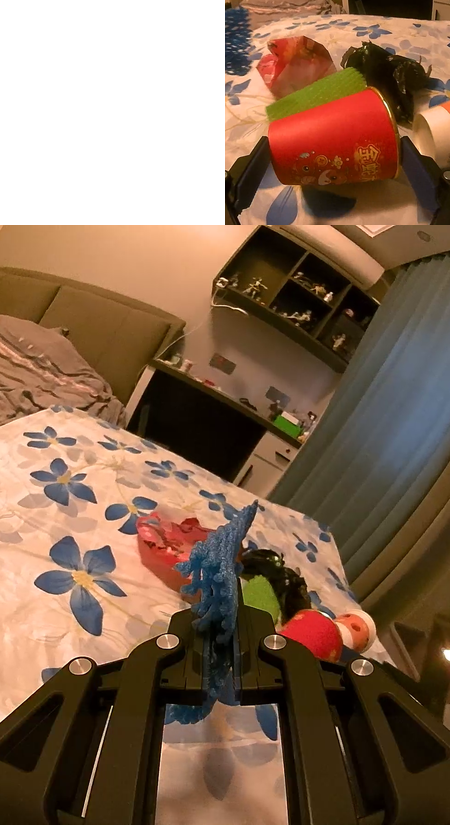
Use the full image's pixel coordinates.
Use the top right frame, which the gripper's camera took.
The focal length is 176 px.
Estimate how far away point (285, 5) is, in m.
1.437
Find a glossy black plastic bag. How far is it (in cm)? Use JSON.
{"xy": [389, 73], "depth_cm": 19.0}
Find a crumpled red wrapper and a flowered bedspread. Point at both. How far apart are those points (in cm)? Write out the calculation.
Crumpled red wrapper: pixel (296, 62), depth ≈ 23.9 cm
Flowered bedspread: pixel (435, 45), depth ≈ 34.4 cm
Offset in the image plane ≈ 29.2 cm
Depth offset = 34.4 - 23.9 = 10.5 cm
Distance = sqrt(offset in the image plane^2 + depth offset^2) = sqrt(29.2^2 + 10.5^2) = 31.0 cm
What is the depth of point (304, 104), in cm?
18.2
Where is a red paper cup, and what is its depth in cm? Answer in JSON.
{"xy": [335, 141], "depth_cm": 10.6}
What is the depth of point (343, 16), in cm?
56.7
